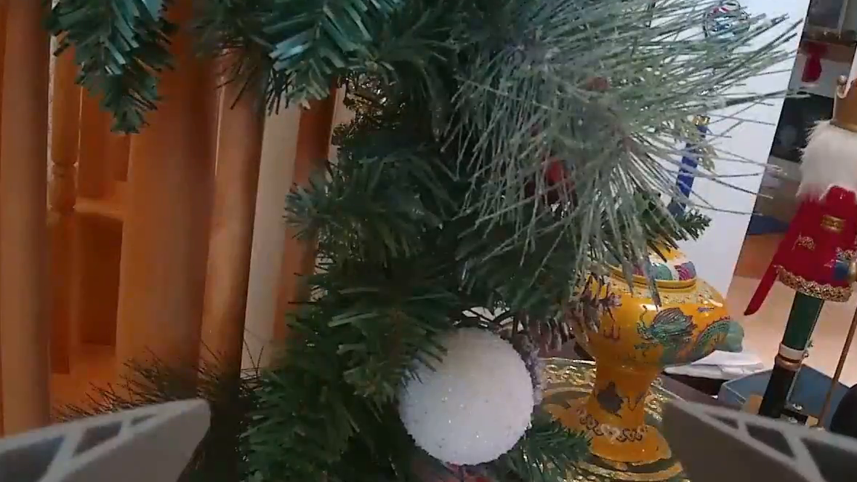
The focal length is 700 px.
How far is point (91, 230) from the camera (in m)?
0.396
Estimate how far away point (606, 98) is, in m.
0.255
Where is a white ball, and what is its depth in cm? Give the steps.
Pixel: (465, 404)
Endpoints: (422, 448), (518, 353)
Apparent size = √((518 − 422)² + (448 − 353)²) = 135 px
Actual size ≈ 6.7 cm
Distance from the camera = focal length × actual size ÷ apparent size = 700 × 6.7 ÷ 135 = 34.7 cm
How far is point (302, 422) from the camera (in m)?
0.297
